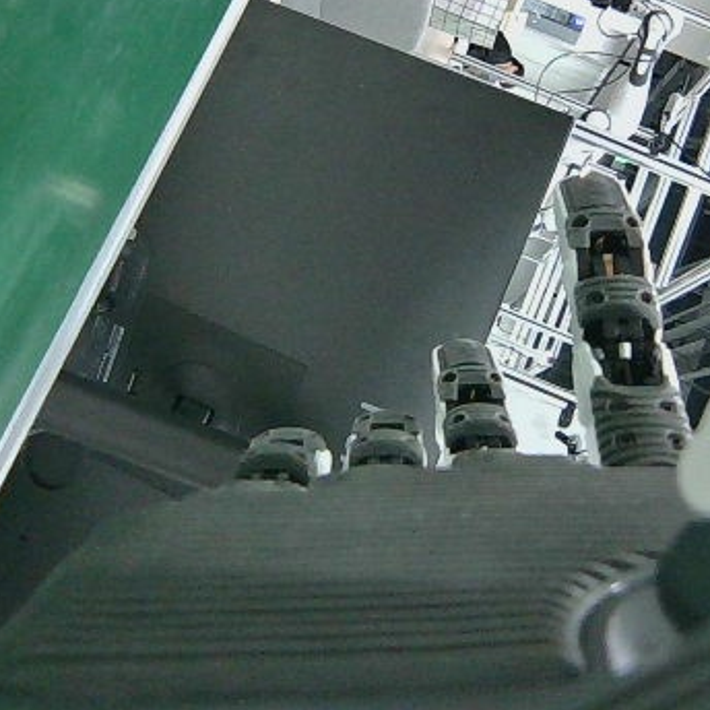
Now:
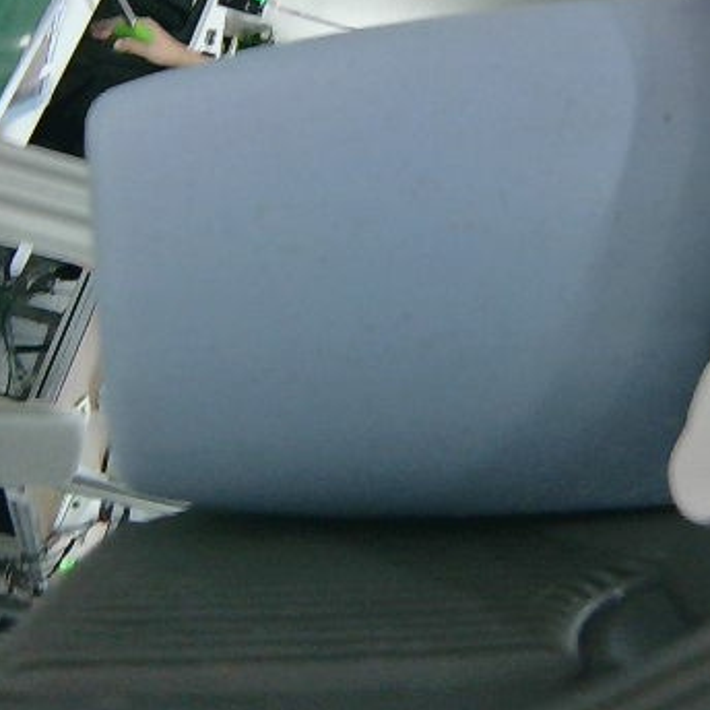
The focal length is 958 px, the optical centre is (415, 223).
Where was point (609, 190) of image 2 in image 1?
out of view
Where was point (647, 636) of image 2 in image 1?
on the gripper
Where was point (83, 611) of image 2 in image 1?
on the gripper
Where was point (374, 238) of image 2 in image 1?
out of view
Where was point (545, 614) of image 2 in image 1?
on the gripper
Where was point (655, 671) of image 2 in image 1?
on the gripper
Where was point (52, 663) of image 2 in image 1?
on the gripper
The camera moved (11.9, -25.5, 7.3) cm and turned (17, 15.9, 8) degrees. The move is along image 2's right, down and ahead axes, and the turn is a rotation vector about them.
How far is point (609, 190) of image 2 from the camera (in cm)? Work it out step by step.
In image 1: out of view, so can't triangulate
Depth by eye ≈ 10.3 cm
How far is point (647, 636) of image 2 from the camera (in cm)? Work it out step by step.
In image 1: it moves with the camera, so can't triangulate
Depth by eye ≈ 7.8 cm
